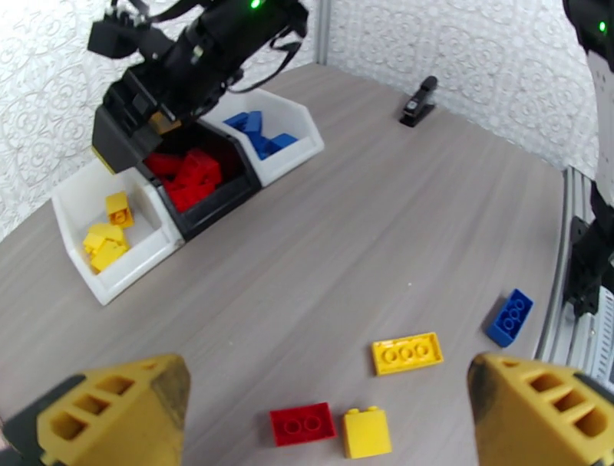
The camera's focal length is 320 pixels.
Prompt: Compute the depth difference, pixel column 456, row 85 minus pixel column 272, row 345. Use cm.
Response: ~38.0 cm.

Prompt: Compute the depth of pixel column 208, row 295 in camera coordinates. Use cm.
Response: ~31.2 cm.

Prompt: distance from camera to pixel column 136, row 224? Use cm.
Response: ~36.5 cm.

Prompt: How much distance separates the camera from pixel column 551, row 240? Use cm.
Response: ~39.4 cm.

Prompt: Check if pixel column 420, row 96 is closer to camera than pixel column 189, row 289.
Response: Nope.

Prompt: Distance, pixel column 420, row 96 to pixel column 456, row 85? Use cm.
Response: ~17.0 cm.

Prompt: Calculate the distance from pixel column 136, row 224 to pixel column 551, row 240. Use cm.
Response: ~59.6 cm.

